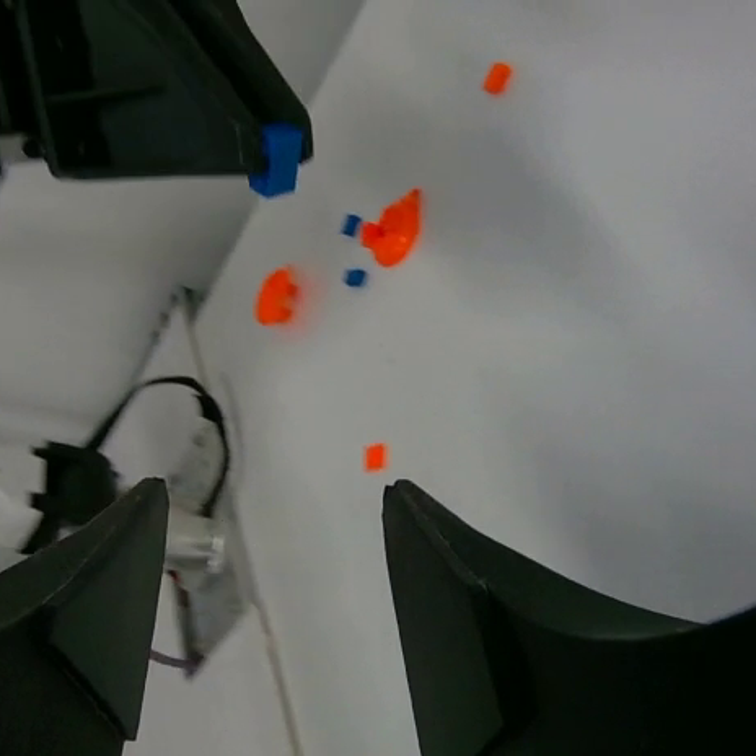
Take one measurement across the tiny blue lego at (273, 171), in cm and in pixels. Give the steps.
Actual size ≈ 1.8 cm
Opposite edges: (269, 198), (283, 124)
Apparent size = sqrt((283 - 269)^2 + (198 - 124)^2) = 75 px
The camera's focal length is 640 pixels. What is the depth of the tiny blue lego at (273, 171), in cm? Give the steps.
Depth = focal length * actual size / apparent size = 640 * 1.8 / 75 = 15.4 cm
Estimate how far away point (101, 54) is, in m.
0.186
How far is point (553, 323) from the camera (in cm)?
31.7
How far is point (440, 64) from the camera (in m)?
0.440
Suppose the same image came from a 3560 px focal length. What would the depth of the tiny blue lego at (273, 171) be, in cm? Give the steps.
Depth = focal length * actual size / apparent size = 3560 * 1.8 / 75 = 85.4 cm
